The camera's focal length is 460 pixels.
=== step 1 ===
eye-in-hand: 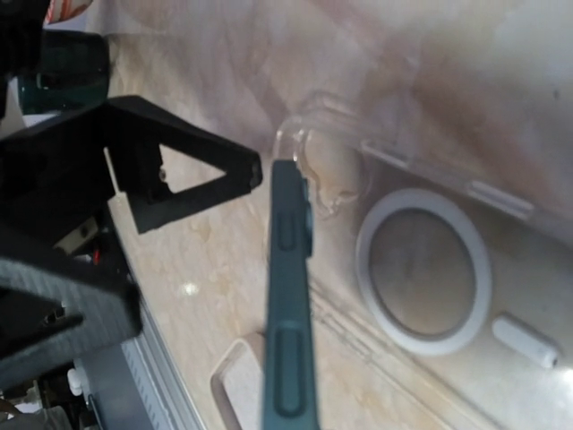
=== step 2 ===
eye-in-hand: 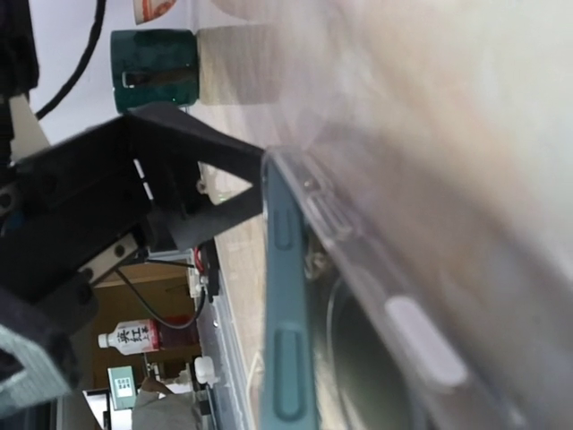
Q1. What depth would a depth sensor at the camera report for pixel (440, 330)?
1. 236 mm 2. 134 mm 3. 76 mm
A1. 3.

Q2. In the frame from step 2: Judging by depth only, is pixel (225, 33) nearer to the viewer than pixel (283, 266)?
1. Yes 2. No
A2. 2.

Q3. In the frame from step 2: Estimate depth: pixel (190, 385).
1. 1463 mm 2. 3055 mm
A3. 2.

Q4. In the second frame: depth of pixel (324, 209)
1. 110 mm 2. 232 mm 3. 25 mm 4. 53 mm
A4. 1.

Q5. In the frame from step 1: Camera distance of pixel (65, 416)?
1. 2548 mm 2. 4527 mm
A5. 1.

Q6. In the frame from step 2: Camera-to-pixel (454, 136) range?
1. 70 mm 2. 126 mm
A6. 1.

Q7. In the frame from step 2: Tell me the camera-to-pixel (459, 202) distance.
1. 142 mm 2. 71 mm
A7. 2.

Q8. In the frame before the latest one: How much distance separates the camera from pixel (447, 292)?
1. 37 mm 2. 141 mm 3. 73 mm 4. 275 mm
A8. 2.

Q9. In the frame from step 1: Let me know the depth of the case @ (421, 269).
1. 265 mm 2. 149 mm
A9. 2.

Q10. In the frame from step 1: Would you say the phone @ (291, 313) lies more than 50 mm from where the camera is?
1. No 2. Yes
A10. 2.

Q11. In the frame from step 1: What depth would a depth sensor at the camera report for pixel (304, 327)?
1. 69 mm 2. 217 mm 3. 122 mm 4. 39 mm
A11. 1.

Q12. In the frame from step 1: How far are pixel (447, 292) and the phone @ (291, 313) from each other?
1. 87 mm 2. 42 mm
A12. 1.

